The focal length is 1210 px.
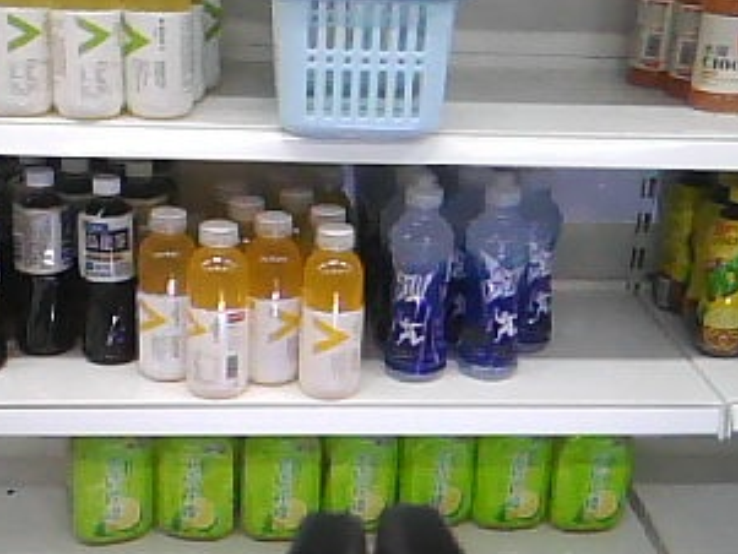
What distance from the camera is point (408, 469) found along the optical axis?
59.65 inches

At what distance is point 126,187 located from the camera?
1342 mm

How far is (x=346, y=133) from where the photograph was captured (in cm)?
116.3

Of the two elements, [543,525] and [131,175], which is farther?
[543,525]

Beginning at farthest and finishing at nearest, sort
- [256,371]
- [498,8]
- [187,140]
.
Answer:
[498,8]
[256,371]
[187,140]

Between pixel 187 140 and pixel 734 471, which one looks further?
pixel 734 471

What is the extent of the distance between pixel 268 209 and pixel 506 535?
1.720 ft

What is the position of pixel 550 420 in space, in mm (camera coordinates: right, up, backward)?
(198, -158, -1331)

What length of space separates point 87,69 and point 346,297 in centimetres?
34.5

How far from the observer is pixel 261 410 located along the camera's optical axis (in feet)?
4.241

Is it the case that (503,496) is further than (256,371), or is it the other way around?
(503,496)

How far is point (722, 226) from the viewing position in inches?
55.76

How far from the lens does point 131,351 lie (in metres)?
1.363

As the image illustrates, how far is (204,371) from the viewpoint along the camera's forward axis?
1.280 meters

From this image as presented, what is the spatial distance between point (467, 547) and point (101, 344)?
523 millimetres

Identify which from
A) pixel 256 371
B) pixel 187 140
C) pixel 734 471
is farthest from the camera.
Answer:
pixel 734 471

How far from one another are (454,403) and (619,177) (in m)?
0.458

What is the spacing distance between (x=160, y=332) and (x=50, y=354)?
156 millimetres

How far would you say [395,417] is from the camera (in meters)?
1.311

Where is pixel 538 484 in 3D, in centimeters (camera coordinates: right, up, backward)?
(21.3, -26.3, -153.8)

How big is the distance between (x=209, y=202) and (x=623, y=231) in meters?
0.587

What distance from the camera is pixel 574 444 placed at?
1501 millimetres

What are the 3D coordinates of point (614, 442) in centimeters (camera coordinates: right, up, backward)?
(30.0, -20.4, -149.6)
